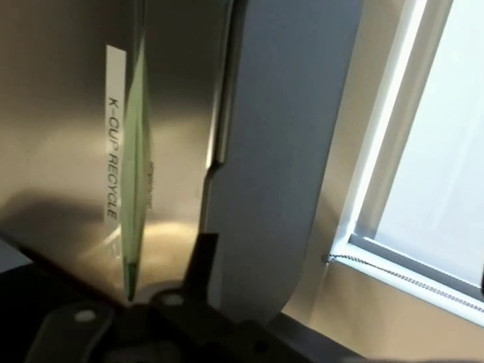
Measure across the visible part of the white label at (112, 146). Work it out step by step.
Actual span ≈ 10.0 cm
Edges: (110, 230), (116, 48)
Span in the image = √((116 - 110)² + (230 - 48)²) = 182 px
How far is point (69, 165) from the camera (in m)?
0.279
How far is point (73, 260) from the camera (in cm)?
31.1
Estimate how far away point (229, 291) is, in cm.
27.3
